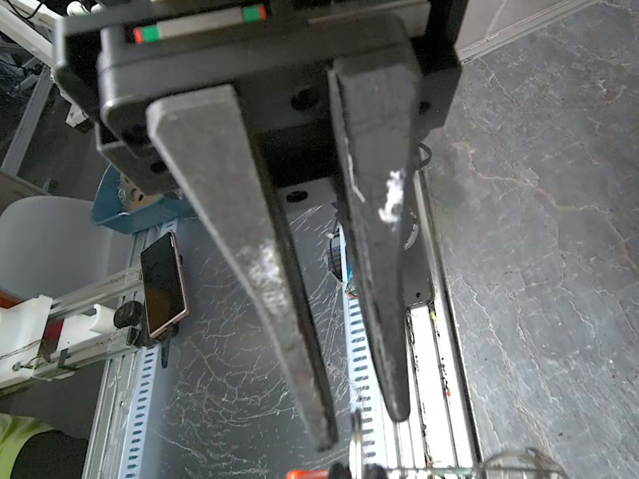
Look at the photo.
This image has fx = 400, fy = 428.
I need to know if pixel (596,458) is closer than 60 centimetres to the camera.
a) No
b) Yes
b
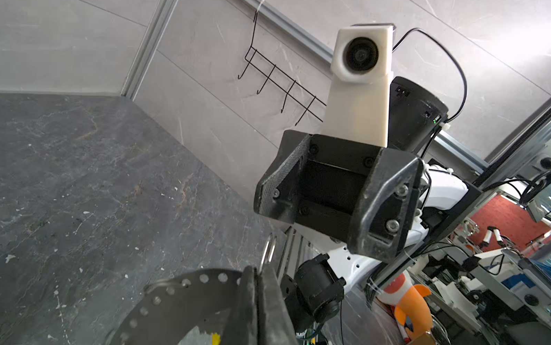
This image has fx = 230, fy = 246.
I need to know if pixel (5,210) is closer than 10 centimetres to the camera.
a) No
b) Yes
a
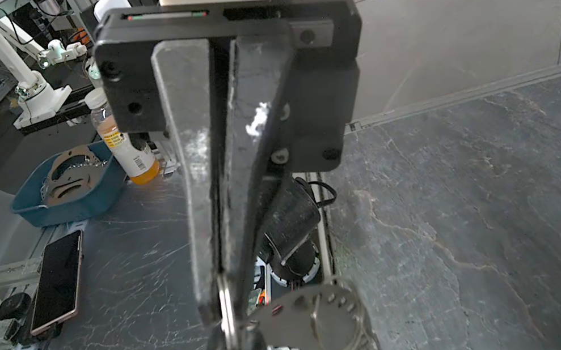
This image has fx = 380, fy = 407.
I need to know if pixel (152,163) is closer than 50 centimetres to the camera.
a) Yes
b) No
b
